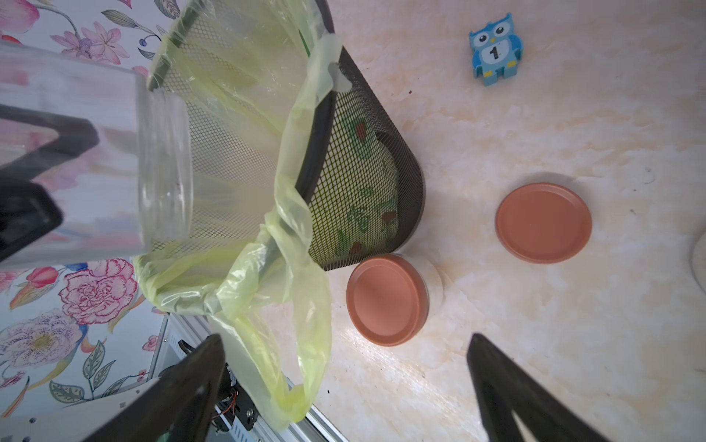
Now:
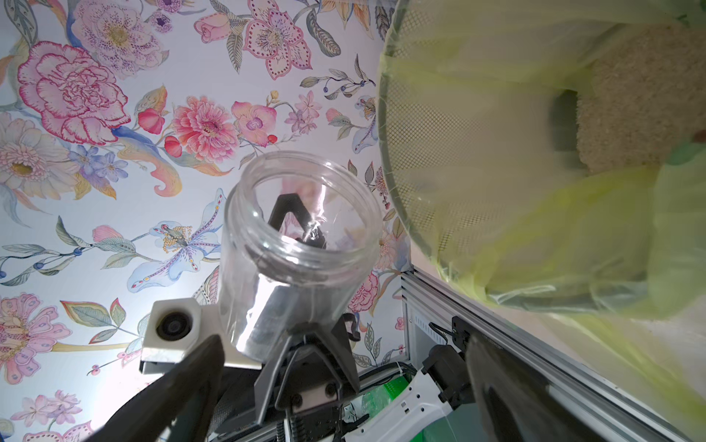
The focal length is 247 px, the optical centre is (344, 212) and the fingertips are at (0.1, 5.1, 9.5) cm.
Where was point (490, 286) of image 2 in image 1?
[164, 288]
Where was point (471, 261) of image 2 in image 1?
[169, 264]
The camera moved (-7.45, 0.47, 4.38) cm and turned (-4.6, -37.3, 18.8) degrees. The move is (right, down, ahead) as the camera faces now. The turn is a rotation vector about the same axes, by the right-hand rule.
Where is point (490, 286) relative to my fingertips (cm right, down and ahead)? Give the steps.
Same point in image 1: (164, 288)
Lens distortion: small
With the camera's turn undone = (164, 288) rotated by (4.6, 37.3, -18.8) degrees = (372, 275)
Disparity in x = 372 - 490 = -118 px
Pixels from centre = 372 - 344 = 28 px
Depth = (focal length * move right - pixels from centre * move ahead) / disparity = (247 * (-7.45) - 28 * 4.38) / (-118) = (-1840.15 - 122.64) / (-118) = -1962.79 / (-118) = 16.6 cm
Right of the camera: about 9.8 cm
Down from the camera: about 4.6 cm
Offset = (right, down, depth) - fingertips = (9.8, 4.6, 16.6) - (0.1, 5.1, 9.5) = (9.7, -0.5, 7.1) cm
Would the fingertips close on that exact spot? no
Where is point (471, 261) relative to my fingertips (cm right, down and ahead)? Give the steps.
Same point in image 1: (169, 264)
Lens distortion: small
With the camera's turn undone = (169, 264) rotated by (4.6, 37.3, -18.8) degrees = (369, 256)
Disparity in x = 369 - 471 = -102 px
Pixels from centre = 369 - 344 = 25 px
Depth = (focal length * move right - pixels from centre * move ahead) / disparity = (247 * (-7.45) - 25 * 4.38) / (-102) = (-1840.15 - 109.5) / (-102) = -1949.65 / (-102) = 19.1 cm
Right of the camera: about 9.9 cm
Down from the camera: about 3.6 cm
Offset = (right, down, depth) - fingertips = (9.9, 3.6, 19.1) - (0.1, 5.1, 9.5) = (9.8, -1.5, 9.6) cm
Would the fingertips close on that exact spot? no
